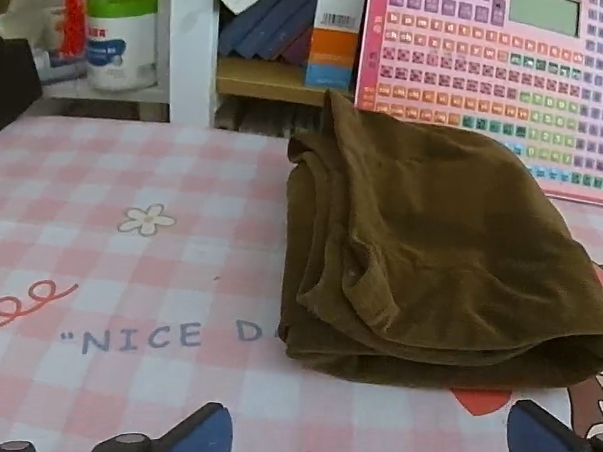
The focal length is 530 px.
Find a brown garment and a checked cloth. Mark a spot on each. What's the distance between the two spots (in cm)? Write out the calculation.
Brown garment: at (425, 253), depth ≈ 28.1 cm
Checked cloth: at (13, 231), depth ≈ 29.8 cm
Difference across the image ≈ 26.8 cm
Depth difference = 29.8 − 28.1 = 1.7 cm
Total distance = √(difference across the image² + depth difference²) = √(26.8² + 1.7²) = 26.9 cm
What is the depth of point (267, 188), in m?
0.383
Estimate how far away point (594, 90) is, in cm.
43.1
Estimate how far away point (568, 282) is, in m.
0.255
